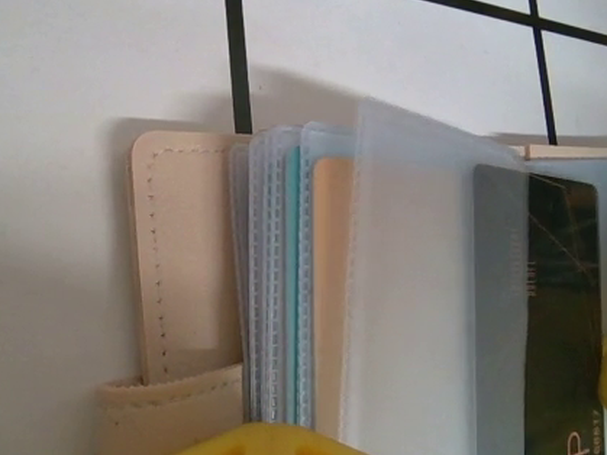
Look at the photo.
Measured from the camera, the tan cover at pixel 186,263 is 10.4 centimetres away.
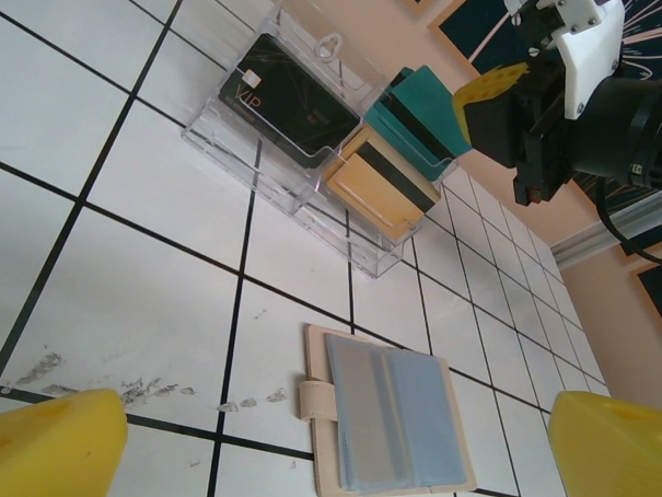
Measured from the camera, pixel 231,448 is 21.6 centimetres away.
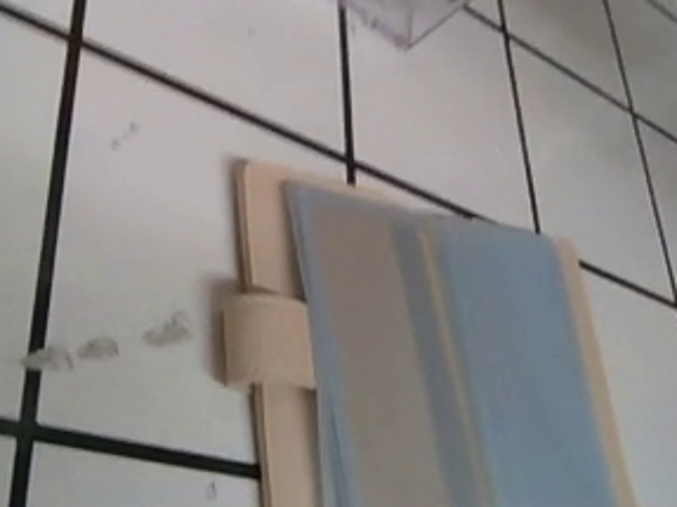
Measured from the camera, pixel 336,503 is 23.3 centimetres away.
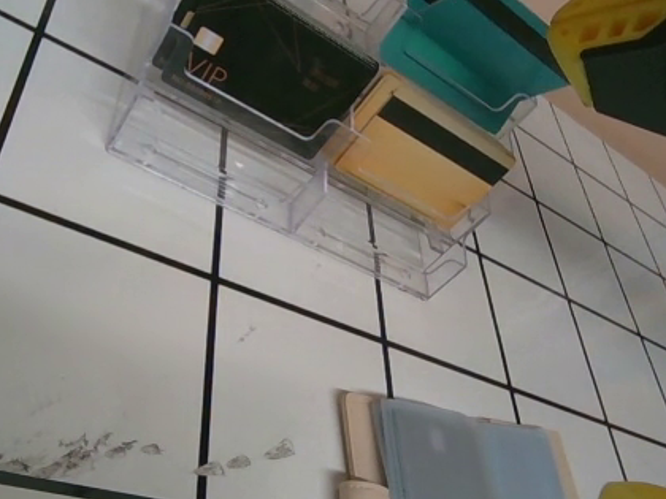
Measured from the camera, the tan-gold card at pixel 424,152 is 33.0 centimetres away.
